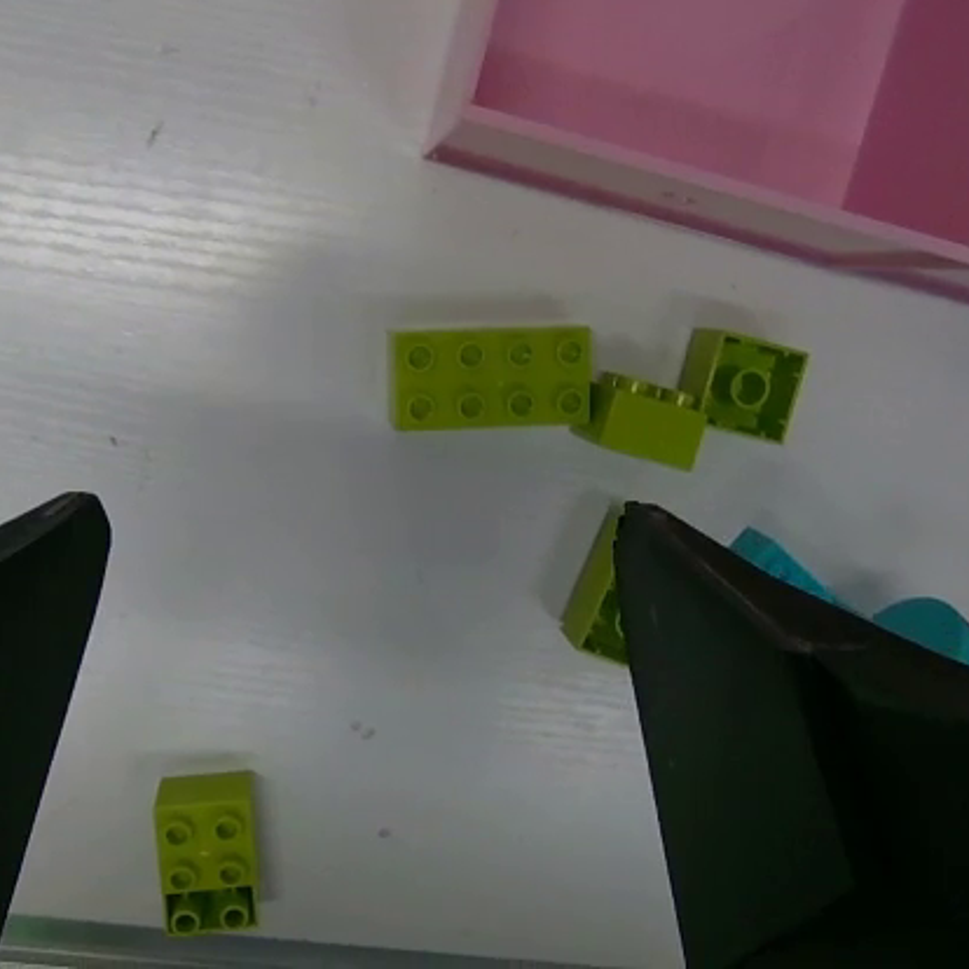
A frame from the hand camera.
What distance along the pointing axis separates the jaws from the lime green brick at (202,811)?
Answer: 0.009 m forward.
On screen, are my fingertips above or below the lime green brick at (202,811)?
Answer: Above.
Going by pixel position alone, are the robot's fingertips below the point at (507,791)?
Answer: No.
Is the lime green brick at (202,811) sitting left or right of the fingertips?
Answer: Left!
